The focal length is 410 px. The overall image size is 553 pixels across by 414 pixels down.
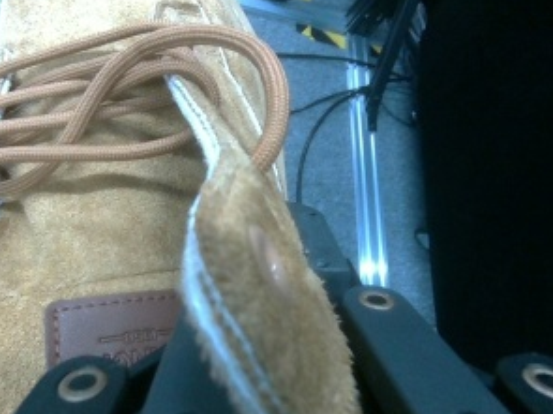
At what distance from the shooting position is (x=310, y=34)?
4.355ft

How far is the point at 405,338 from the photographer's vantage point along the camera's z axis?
6.7cm

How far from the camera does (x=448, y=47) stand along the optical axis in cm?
115.3

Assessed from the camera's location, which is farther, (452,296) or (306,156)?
(306,156)

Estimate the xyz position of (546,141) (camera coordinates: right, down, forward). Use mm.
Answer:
(521, -127, 844)

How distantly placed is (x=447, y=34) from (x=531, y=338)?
795 millimetres

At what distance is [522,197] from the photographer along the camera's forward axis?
2.919 ft

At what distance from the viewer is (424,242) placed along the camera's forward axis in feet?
4.23

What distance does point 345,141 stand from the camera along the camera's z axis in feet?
4.18

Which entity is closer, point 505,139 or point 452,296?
point 505,139

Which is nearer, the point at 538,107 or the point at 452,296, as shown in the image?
the point at 538,107

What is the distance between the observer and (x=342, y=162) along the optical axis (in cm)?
125.1

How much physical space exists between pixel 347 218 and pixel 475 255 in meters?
0.34

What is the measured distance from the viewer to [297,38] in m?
1.30

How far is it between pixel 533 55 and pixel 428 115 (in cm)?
34.3

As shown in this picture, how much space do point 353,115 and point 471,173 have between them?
0.41 m

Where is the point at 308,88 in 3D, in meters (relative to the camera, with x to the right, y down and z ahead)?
(0.095, -0.363, 1.271)

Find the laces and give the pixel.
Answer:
(120, 96)
